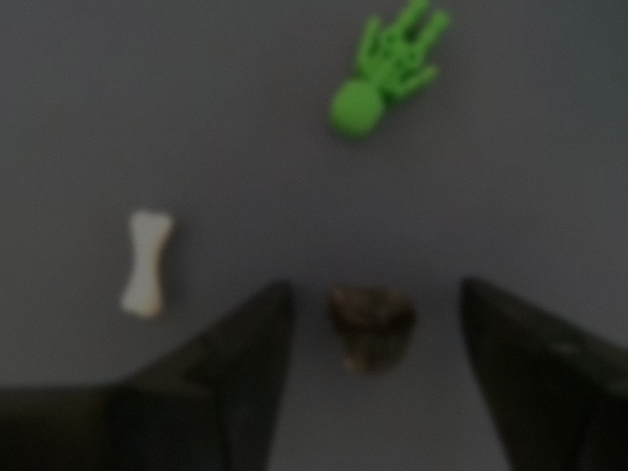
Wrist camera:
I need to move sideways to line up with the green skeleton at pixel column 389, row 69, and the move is 0.1 inches to the right.
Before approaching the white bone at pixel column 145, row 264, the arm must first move 2.2 inches to the left and 0.5 inches up.
